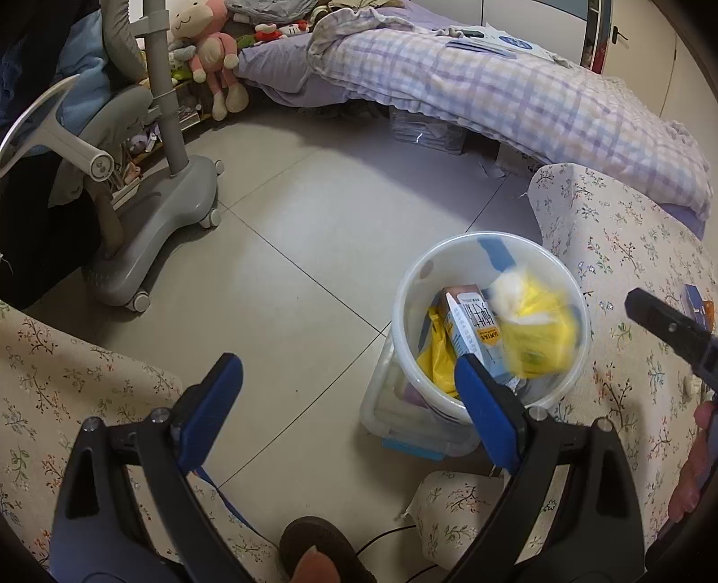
Operator: please estimate depth for point (x=402, y=195)
I need it in cm.
Robot: 73.4cm
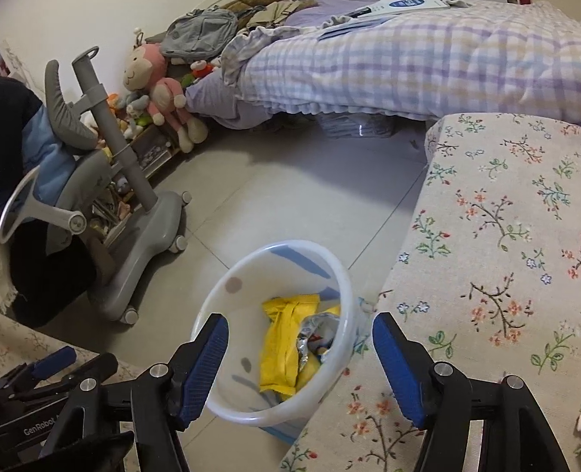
Operator: please estimate depth for point (x=399, y=97)
I need it in cm.
Robot: 43.4cm
